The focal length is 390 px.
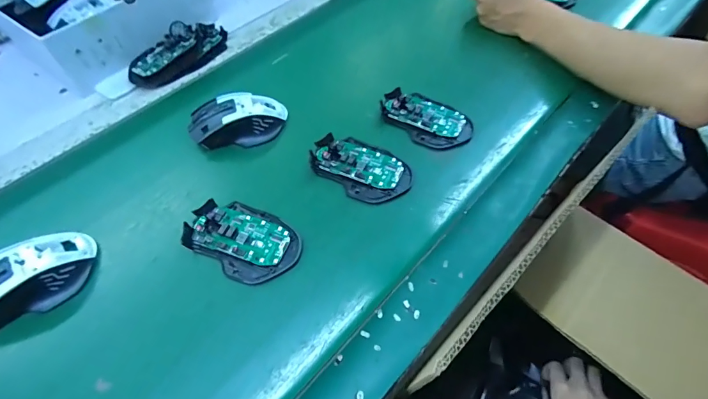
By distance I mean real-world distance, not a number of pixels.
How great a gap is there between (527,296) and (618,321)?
129mm

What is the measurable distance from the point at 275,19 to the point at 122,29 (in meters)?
0.219

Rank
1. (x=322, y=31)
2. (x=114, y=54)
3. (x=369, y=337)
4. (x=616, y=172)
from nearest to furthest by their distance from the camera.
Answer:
(x=369, y=337) < (x=114, y=54) < (x=322, y=31) < (x=616, y=172)

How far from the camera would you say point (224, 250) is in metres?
0.377

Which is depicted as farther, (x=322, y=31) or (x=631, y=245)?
(x=322, y=31)

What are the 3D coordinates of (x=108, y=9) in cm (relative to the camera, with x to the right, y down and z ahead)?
(-31.2, -24.2, 49.8)

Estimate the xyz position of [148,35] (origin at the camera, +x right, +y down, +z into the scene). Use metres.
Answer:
(-0.290, -0.231, 0.552)

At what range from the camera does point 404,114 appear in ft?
1.559

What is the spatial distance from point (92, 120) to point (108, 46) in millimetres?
103

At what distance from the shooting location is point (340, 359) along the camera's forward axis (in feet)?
1.064

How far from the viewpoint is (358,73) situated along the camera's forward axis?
563 millimetres

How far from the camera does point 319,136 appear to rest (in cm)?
46.6

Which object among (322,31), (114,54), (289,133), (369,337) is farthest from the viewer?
(322,31)

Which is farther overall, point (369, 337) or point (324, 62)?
point (324, 62)

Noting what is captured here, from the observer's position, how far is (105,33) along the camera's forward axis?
510 millimetres

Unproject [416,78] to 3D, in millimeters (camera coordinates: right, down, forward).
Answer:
(91, -174, 563)

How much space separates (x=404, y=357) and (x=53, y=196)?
1.393 feet

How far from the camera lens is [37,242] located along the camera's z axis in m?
0.372

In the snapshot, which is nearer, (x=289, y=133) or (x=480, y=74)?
(x=289, y=133)

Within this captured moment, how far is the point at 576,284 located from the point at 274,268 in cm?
34.2

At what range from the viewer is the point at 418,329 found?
34.1 cm

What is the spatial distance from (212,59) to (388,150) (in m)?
0.302

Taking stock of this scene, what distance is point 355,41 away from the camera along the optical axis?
1.964 ft
